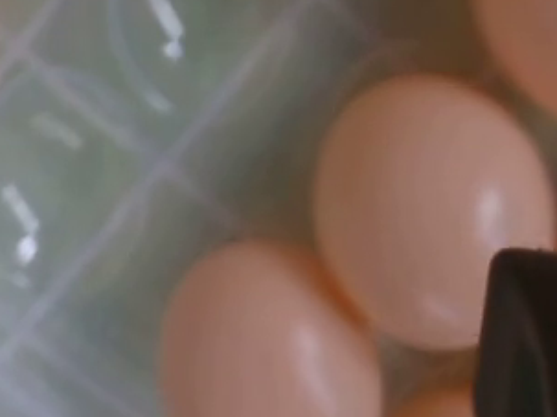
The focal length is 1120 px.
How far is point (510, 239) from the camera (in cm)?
19.9
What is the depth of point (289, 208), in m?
0.24
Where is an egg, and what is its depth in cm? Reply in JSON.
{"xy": [431, 206], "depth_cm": 20.0}
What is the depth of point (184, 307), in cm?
21.9
